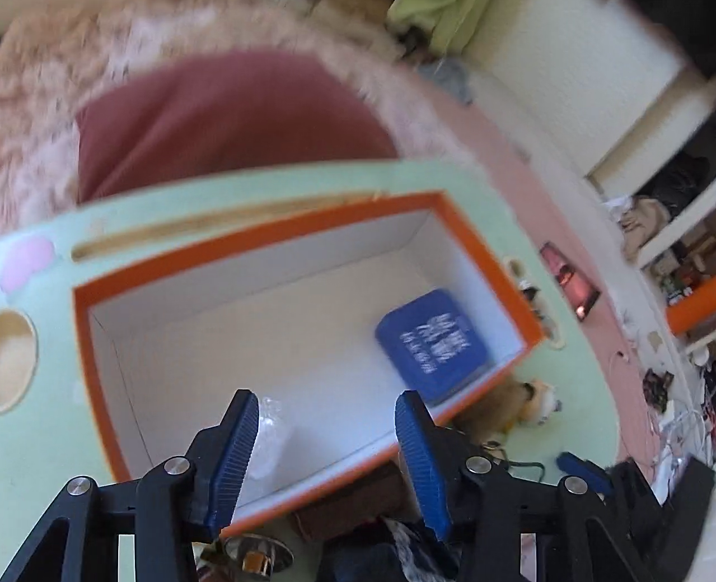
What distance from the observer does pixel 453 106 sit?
2.891ft

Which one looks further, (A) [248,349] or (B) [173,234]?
(B) [173,234]

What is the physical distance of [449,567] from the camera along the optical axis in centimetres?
13.4

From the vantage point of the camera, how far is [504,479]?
66mm

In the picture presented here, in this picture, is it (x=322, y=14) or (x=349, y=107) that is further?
(x=322, y=14)

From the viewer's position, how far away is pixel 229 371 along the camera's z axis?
0.656ft

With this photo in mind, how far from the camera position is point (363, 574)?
0.130 meters

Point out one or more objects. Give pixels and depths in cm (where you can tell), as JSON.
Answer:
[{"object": "orange box", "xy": [486, 261], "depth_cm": 23.2}, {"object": "blue packet", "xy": [433, 345], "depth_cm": 22.8}, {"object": "green lap table", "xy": [18, 469]}]

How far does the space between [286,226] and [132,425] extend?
150 mm

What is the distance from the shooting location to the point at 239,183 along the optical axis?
29.0 cm

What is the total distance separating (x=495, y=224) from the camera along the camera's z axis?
1.248 ft

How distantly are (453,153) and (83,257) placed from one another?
1.863ft

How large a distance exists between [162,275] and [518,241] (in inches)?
14.65

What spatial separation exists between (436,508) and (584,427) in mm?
315

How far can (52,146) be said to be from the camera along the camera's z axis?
1.042 ft

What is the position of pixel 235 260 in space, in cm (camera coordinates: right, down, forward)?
(-7.2, -1.9, 19.7)

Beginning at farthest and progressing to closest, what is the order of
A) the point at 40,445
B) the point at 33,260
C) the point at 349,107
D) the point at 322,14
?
the point at 322,14 > the point at 349,107 > the point at 33,260 > the point at 40,445

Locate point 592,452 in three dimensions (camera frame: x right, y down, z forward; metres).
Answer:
(0.246, 0.158, 0.265)
